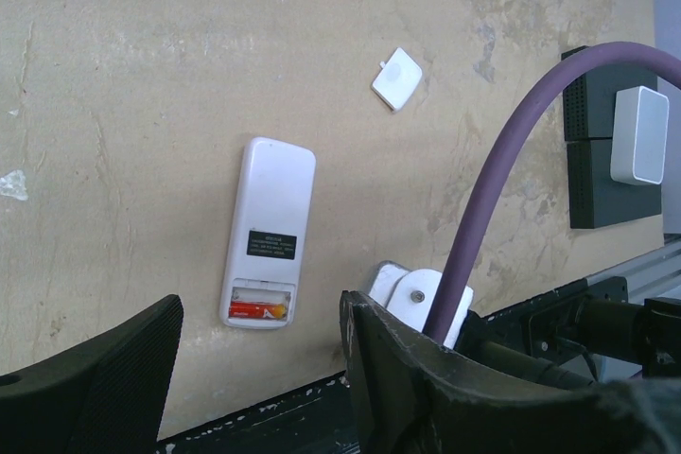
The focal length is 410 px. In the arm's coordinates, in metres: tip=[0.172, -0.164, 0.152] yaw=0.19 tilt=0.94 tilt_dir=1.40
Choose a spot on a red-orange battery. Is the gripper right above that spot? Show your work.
Red-orange battery: at (244, 309)
Going straight down, the gripper lands at: (183, 269)
Error right in the image ≈ 0.040 m
Error up in the image ≈ -0.028 m
Image right, in the arm's axes = (cos(yaw), sin(yaw)) = (cos(0.19), sin(0.19)) = (0.982, 0.189)
Image up, in the arm's axes = (-sin(yaw), cos(yaw)) = (-0.189, 0.982)
Move = error right × image right + error up × image up = 0.040 × (0.982, 0.189) + (-0.028) × (-0.189, 0.982) = (0.045, -0.020) m
New position = tip + move = (0.172, -0.164) + (0.045, -0.020) = (0.217, -0.184) m
Distance to move = √(0.045² + (-0.020)²) = 0.049 m
Lined up (within 0.02 m)? 0.049 ≥ 0.02, so no
